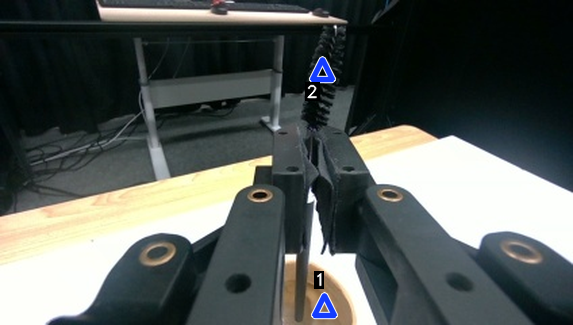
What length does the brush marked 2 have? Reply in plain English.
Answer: I'd guess 3.8 cm.
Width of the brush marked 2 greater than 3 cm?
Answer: no
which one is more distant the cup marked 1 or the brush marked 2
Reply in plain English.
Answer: That's the cup.
